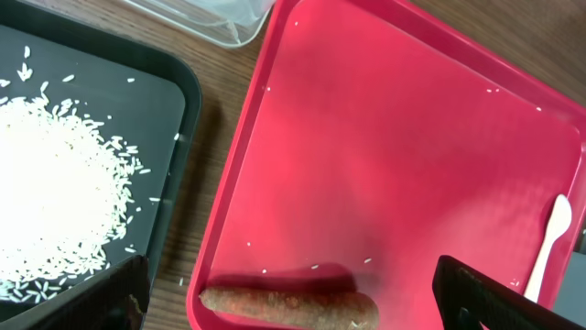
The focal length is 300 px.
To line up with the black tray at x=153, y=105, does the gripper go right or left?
left
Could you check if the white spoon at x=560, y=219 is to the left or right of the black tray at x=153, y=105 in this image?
right
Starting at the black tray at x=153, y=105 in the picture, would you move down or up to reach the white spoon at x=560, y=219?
down
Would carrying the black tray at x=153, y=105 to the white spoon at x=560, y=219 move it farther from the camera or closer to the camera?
farther
